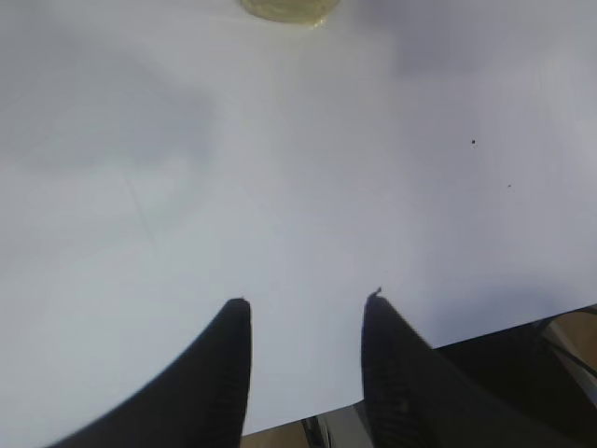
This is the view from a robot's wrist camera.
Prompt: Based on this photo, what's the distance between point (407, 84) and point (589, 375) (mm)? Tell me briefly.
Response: My estimate is 450 mm.

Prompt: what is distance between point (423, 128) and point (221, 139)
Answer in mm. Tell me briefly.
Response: approx 133 mm

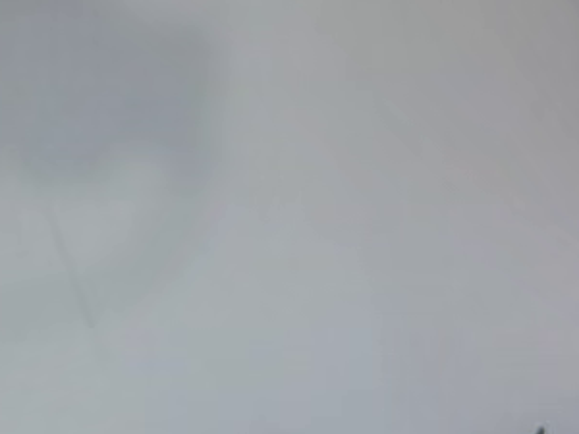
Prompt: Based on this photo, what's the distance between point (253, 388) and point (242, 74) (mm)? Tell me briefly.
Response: My estimate is 100 mm.

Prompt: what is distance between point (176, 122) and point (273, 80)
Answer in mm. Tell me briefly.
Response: approx 32 mm

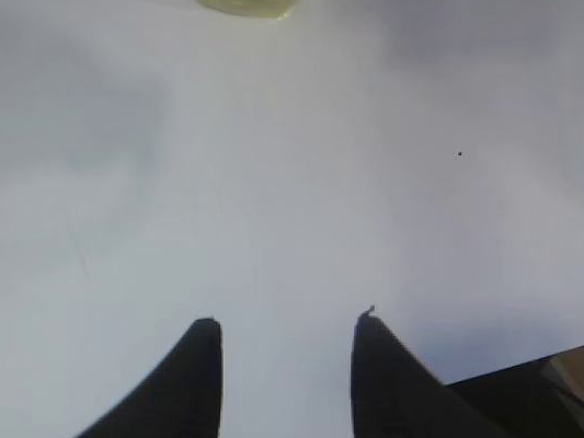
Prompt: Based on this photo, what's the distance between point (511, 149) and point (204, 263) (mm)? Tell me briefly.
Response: My estimate is 192 mm.

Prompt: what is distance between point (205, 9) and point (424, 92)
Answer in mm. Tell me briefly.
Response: approx 130 mm

